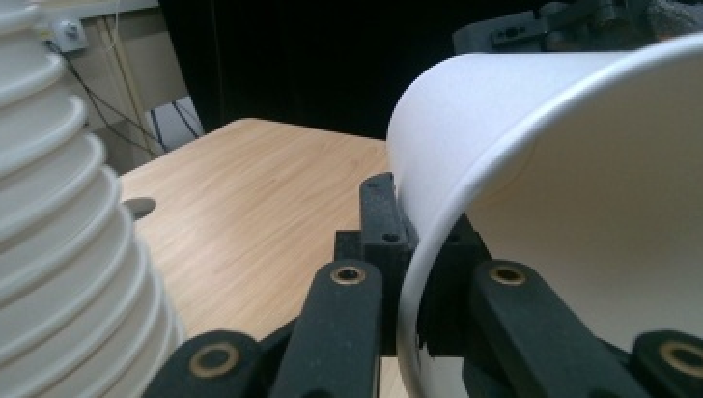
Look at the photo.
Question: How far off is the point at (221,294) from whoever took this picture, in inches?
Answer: about 12.5 in

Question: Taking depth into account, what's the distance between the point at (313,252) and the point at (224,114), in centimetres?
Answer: about 123.8 cm

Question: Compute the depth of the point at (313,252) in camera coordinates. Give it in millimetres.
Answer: about 351 mm

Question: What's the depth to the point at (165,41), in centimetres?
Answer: about 152.1 cm

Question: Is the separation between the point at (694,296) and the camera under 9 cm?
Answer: no

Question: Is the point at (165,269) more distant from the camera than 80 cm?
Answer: no

